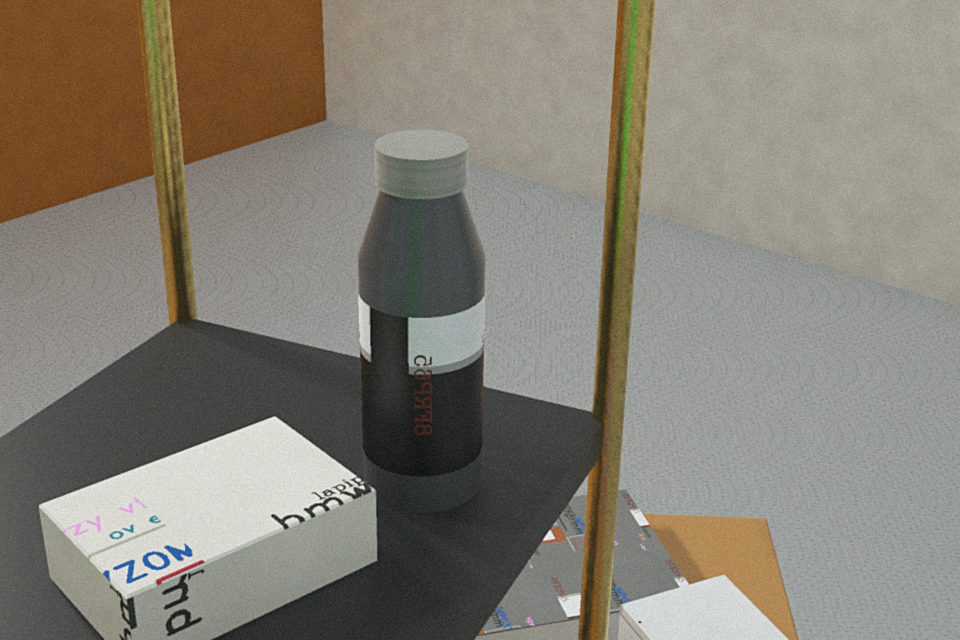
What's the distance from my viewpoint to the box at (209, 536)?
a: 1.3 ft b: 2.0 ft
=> a
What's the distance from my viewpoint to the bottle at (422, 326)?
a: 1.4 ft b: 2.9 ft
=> a
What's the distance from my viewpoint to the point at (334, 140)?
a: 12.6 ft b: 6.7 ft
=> a
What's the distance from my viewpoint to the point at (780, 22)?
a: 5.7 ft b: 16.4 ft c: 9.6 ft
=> c
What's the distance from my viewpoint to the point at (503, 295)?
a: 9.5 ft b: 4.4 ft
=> a
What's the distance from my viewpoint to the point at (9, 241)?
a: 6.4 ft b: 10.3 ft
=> b
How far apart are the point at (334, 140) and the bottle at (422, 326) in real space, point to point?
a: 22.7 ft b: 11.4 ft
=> b
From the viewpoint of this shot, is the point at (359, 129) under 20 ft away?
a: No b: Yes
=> b
